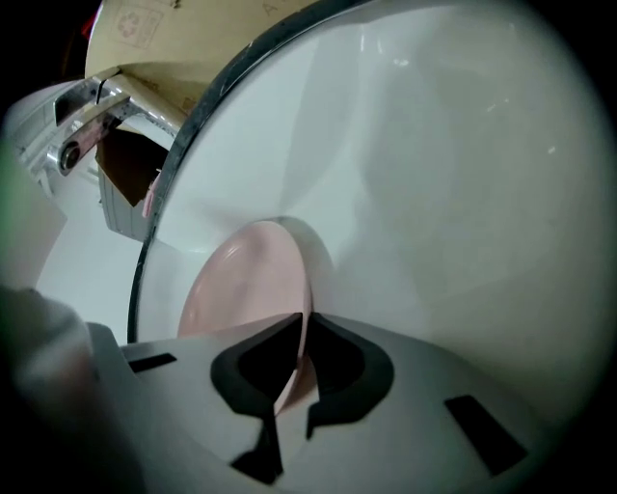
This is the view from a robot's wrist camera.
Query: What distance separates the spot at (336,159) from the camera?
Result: 9.5 cm
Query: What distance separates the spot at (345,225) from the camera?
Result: 9.4 cm
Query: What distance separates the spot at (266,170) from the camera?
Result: 12.8 cm
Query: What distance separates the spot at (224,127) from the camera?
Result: 9.5 cm
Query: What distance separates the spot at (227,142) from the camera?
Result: 10.5 cm
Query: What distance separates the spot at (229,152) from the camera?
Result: 11.3 cm
